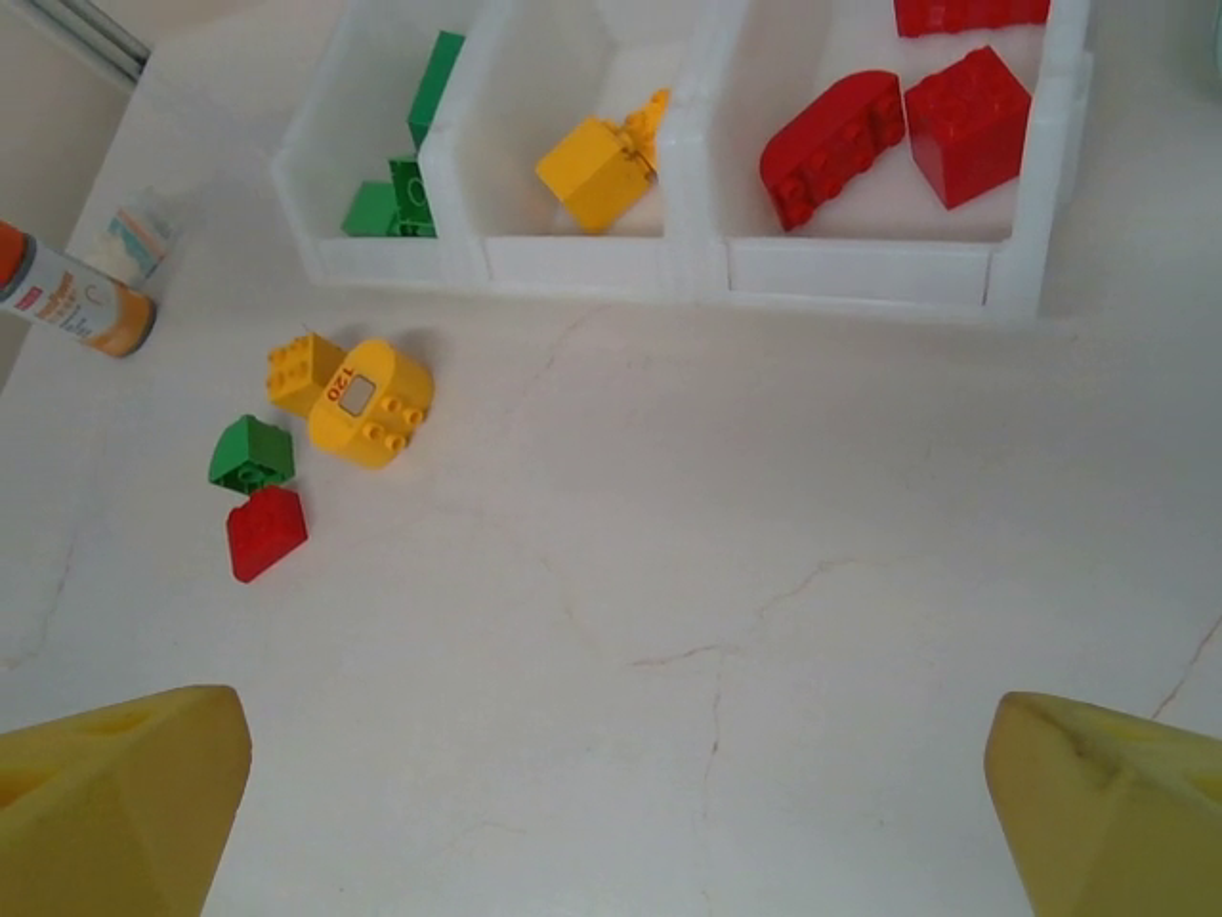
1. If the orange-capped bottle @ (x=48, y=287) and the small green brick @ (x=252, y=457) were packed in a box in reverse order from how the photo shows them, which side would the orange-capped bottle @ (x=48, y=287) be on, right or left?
Right
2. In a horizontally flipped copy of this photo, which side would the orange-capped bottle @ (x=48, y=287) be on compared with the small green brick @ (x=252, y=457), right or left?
Right
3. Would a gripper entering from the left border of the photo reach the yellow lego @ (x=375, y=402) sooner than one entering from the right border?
Yes
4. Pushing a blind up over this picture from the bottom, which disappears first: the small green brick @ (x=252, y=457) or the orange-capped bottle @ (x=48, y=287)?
The small green brick
